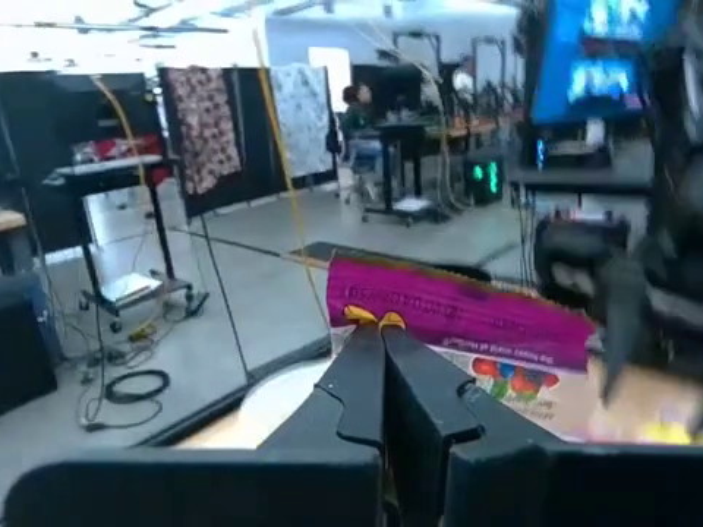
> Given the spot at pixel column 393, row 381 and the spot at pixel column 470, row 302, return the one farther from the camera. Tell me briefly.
The spot at pixel column 470, row 302 is the more distant one.
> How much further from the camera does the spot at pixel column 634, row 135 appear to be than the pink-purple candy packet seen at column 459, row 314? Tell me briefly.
The gap is 1.35 metres.
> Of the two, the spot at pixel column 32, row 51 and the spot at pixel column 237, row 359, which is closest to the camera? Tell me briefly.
It looks like the spot at pixel column 237, row 359 is nearer.
